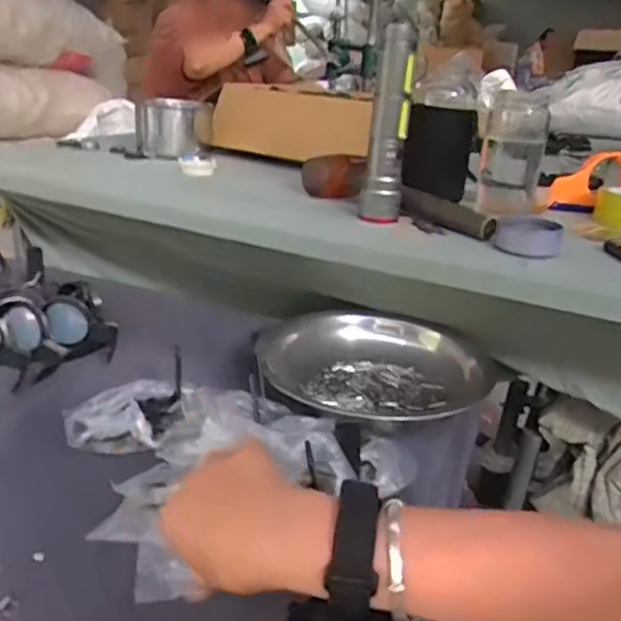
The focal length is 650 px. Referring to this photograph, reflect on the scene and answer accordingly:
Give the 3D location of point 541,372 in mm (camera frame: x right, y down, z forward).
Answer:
(285, 76, 799)

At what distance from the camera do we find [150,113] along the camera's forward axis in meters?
1.048

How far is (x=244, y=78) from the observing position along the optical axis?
170.9cm

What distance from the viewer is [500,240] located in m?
0.698

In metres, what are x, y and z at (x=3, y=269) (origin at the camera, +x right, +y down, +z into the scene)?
(-0.416, -0.055, 0.881)

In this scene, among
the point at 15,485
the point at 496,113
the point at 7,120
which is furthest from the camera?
the point at 7,120

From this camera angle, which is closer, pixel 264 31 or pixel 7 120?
pixel 264 31

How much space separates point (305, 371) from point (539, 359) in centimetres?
28.2

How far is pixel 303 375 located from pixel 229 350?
0.108 meters

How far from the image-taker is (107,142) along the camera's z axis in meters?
1.083

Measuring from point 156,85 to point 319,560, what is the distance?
4.975 feet

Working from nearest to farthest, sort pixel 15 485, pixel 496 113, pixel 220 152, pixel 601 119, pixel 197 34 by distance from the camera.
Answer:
pixel 15 485
pixel 496 113
pixel 220 152
pixel 601 119
pixel 197 34

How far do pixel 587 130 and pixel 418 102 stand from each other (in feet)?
3.140

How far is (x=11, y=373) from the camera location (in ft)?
2.356

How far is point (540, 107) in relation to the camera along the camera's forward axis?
73.1 centimetres

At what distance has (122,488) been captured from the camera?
53.8 cm

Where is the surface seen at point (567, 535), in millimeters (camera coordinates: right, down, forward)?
(132, 115, 333)

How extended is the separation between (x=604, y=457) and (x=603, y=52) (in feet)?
7.176

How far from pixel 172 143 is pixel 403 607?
0.875 meters

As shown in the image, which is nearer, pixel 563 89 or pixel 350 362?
pixel 350 362

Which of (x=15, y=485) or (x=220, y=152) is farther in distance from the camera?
(x=220, y=152)

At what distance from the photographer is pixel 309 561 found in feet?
1.116

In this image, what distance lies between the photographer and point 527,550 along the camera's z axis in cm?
33.6
